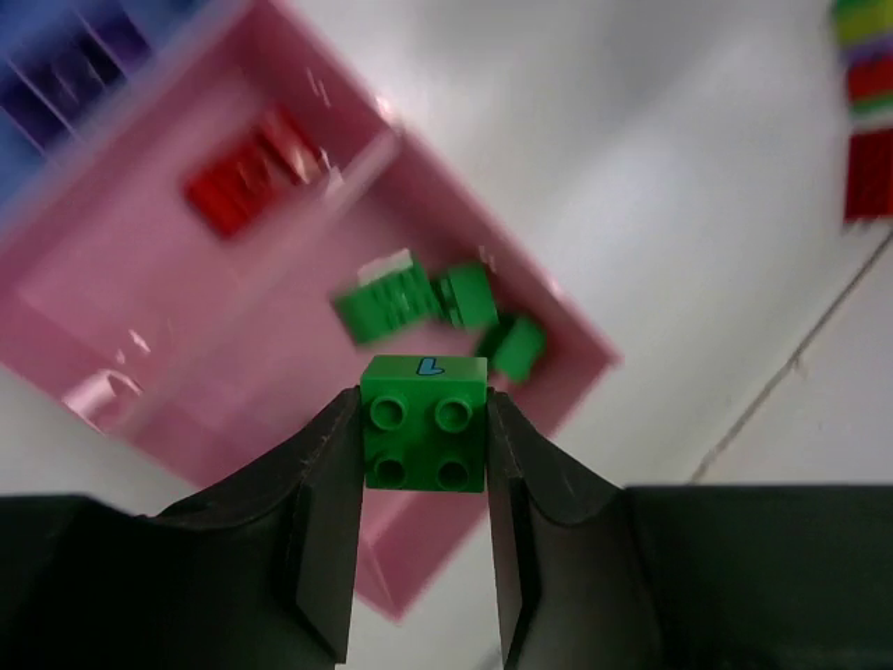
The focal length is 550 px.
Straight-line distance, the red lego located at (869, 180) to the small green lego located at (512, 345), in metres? approx. 0.294 metres
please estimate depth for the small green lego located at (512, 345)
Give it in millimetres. approx. 287 millimetres
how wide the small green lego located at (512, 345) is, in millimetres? approx. 31 millimetres
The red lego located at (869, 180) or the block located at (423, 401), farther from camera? the red lego
